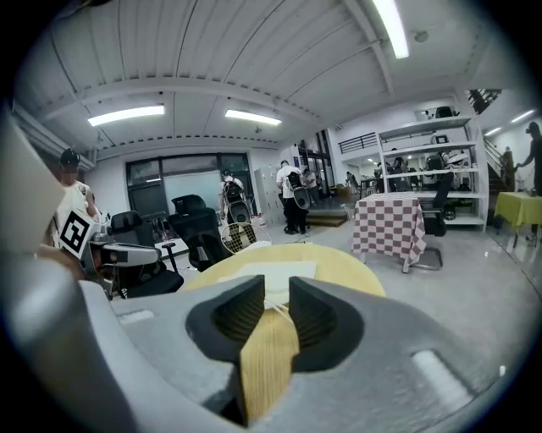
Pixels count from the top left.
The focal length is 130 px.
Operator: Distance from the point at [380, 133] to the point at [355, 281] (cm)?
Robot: ~291.9 cm
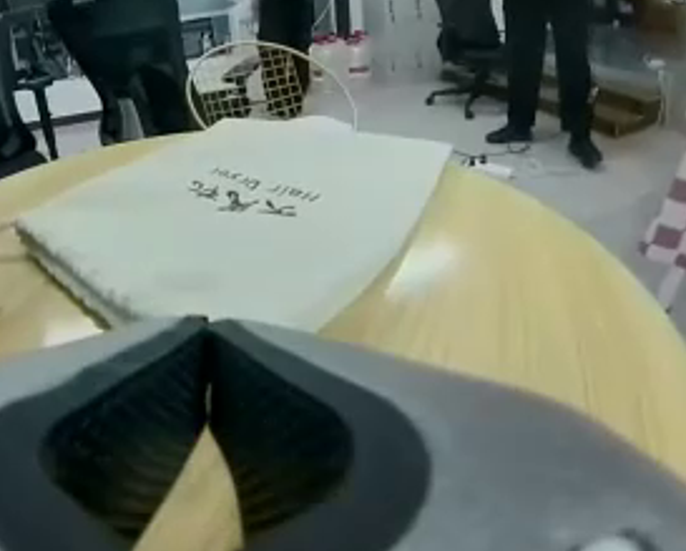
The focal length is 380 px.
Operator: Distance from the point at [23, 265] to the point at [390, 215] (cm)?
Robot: ~27.4 cm
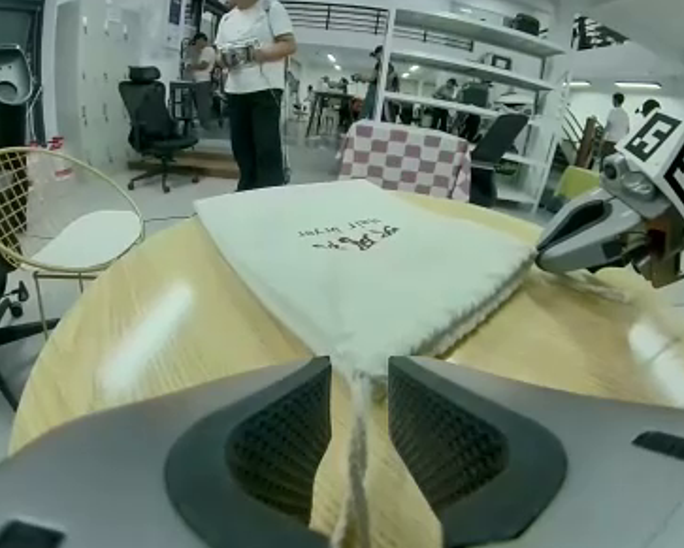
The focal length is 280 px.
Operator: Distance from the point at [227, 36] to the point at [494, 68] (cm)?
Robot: ~244.3 cm
